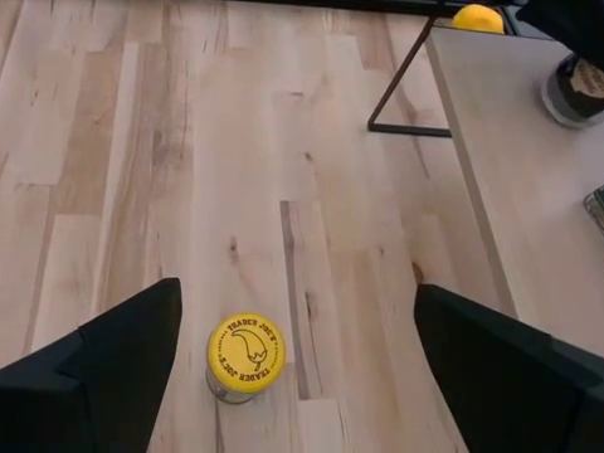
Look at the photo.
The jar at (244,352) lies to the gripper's left.
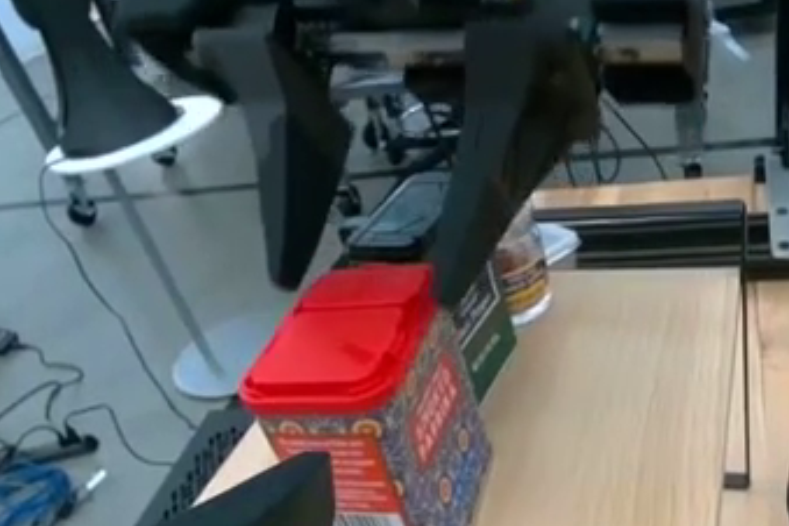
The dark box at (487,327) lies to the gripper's left.
